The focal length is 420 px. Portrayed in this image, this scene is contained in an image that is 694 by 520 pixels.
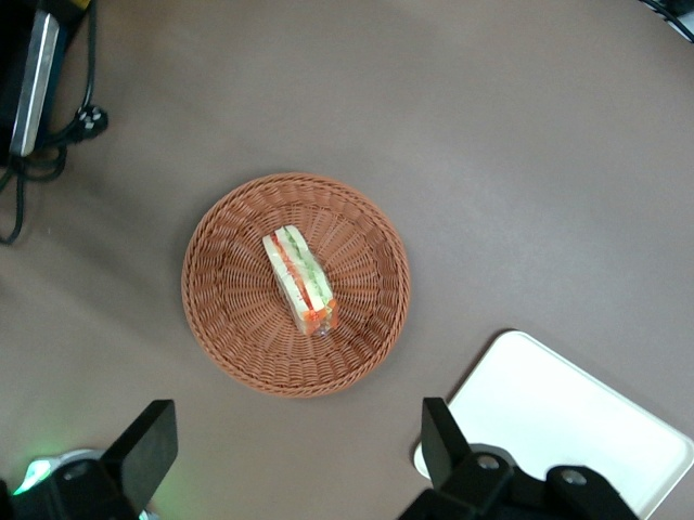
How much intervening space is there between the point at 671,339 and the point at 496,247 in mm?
302

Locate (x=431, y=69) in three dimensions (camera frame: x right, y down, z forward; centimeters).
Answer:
(10.7, -25.8, 55.2)

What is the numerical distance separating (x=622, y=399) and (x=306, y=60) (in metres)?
0.67

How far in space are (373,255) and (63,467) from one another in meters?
0.49

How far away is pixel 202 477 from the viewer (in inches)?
25.01

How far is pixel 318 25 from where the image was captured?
1.775ft

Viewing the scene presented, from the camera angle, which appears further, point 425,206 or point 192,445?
point 192,445

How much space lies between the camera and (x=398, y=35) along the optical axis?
54.5 cm

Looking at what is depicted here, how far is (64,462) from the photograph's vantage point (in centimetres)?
61.4

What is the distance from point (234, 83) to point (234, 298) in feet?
0.94

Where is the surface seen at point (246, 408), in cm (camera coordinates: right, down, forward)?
(-15.3, 21.2, 62.0)

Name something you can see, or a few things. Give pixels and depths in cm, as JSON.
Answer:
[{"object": "basket", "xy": [233, 347], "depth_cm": 57.0}, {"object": "sandwich", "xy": [300, 280], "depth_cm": 48.9}]

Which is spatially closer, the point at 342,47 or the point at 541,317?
the point at 342,47

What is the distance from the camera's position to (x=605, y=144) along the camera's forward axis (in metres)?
0.57

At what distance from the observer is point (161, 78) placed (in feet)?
1.80

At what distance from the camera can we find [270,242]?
545 mm

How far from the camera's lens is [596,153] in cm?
57.3
